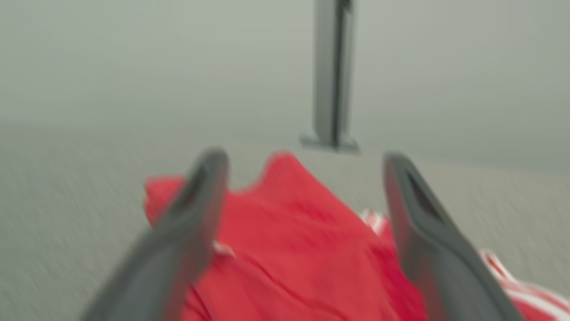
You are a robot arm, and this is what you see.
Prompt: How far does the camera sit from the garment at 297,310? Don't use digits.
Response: nineteen centimetres

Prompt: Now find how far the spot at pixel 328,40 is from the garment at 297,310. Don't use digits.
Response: fifty-four centimetres

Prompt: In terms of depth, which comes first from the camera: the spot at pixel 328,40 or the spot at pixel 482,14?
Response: the spot at pixel 482,14

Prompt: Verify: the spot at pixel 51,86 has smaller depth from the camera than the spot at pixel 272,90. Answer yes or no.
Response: no

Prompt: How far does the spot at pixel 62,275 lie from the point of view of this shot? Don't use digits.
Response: twenty-seven centimetres

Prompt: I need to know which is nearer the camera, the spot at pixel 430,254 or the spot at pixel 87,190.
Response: the spot at pixel 430,254

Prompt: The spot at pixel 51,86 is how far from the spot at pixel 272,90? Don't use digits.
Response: forty-eight centimetres

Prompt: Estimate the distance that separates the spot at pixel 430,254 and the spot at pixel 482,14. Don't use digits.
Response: sixty centimetres

